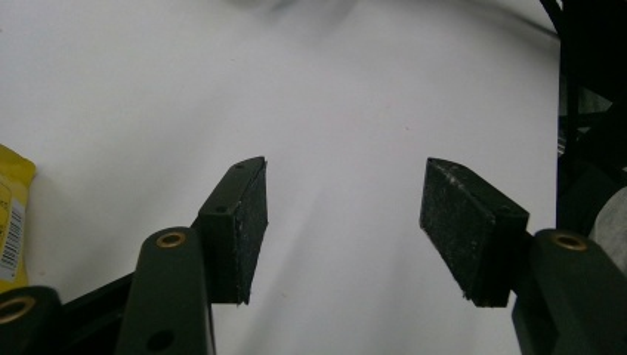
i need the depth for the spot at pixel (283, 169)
7.9 inches
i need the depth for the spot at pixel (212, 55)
9.1 inches
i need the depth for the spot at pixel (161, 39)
9.0 inches
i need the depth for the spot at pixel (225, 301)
2.9 inches
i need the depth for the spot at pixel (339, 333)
6.5 inches
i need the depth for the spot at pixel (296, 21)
10.5 inches
